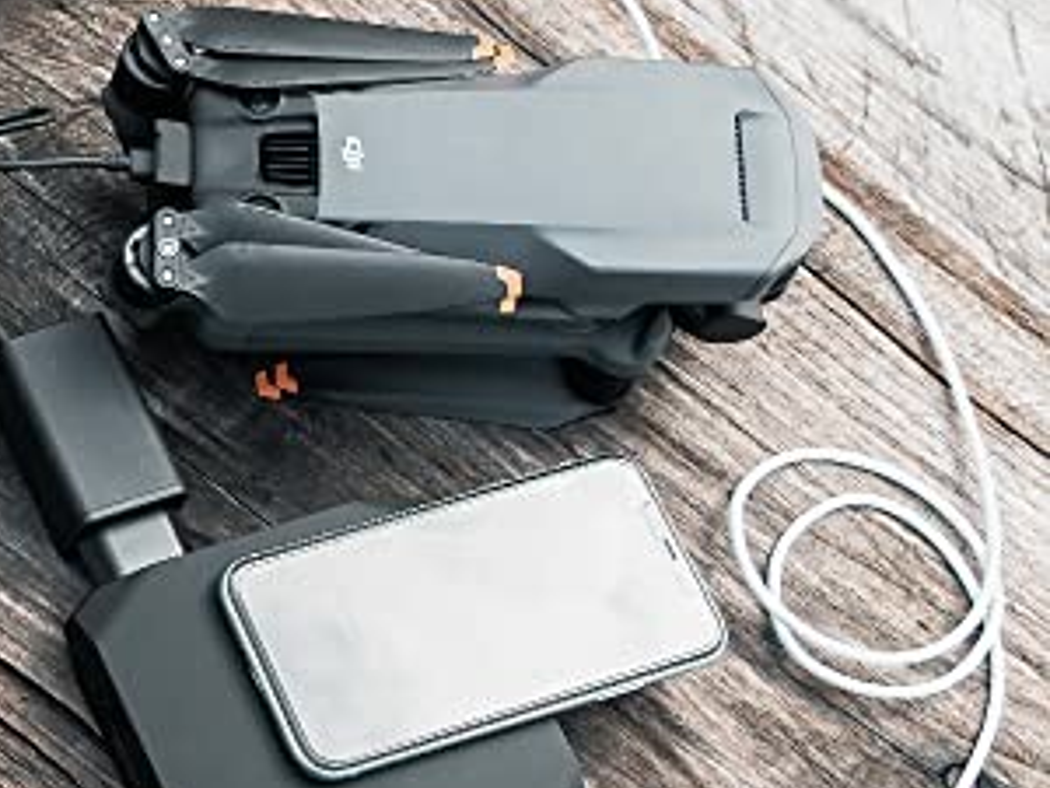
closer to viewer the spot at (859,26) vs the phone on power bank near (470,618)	the phone on power bank near (470,618)
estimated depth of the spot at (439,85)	1094 mm
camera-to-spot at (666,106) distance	1095 mm
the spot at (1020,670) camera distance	1124 mm
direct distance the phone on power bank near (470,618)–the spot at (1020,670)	195 mm
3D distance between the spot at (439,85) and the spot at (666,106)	72 mm
